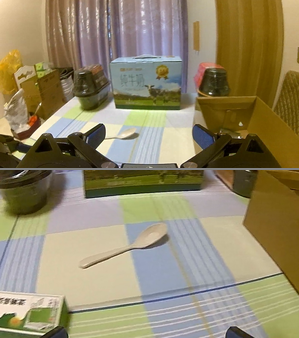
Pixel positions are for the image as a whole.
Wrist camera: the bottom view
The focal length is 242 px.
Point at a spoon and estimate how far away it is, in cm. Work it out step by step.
Pixel: (126, 249)
Endpoints: (85, 268), (167, 227)
Span in pixels = sqrt((167 - 85)^2 + (268 - 227)^2) = 92 px
True span ≈ 14.8 cm
Distance = focal length * true span / span in pixels = 242 * 14.8 / 92 = 38.9 cm
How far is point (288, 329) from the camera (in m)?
0.29
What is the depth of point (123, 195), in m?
0.51
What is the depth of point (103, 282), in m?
0.33
